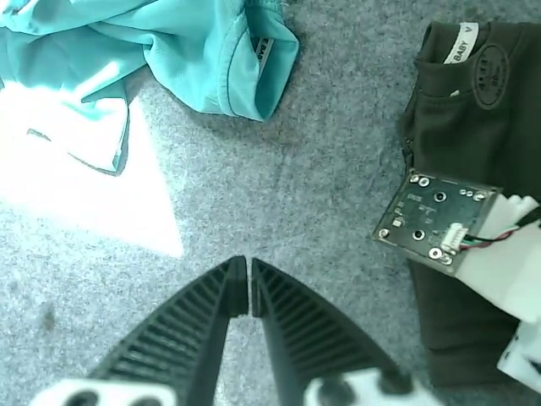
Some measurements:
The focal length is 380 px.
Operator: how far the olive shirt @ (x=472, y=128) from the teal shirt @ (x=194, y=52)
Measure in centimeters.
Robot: ~17.8 cm
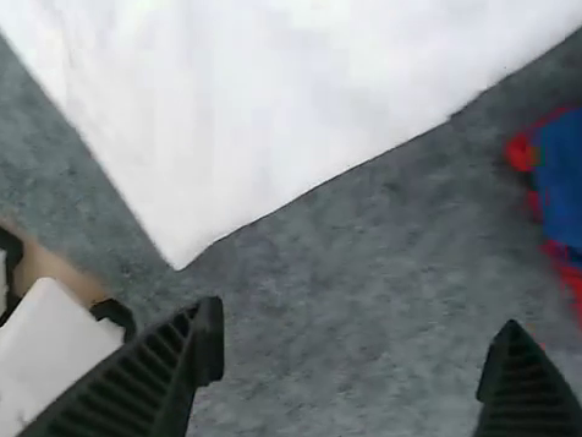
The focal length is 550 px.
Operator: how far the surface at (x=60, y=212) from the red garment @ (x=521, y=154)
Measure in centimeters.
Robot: ~16.7 cm
